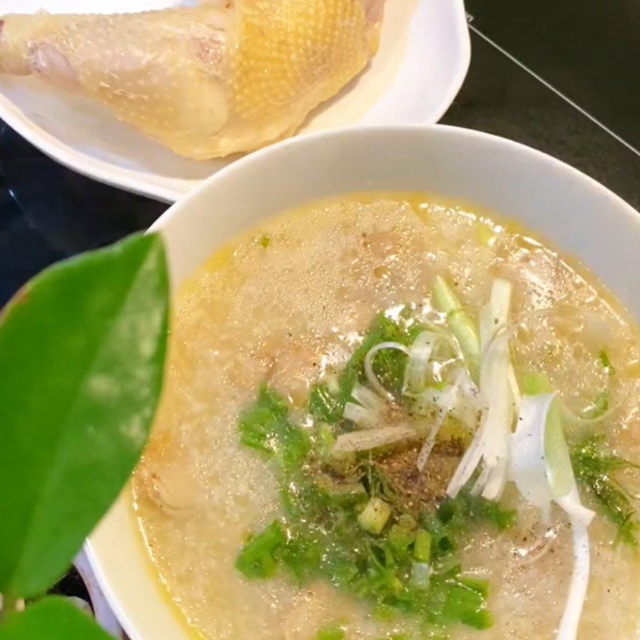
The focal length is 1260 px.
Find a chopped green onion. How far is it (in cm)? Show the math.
Pixel: (493, 403)
Endpoints: (483, 496), (502, 280)
Size in the image = √((502 − 483)² + (496 − 280)²) = 217 px
Physical size ≈ 5.6 cm
Distance from the camera = focal length × physical size / size in the image = 1260 × 5.6 / 217 = 32.5 cm
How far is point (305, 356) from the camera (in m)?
0.345
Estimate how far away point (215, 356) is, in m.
0.344
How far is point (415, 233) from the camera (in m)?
0.366
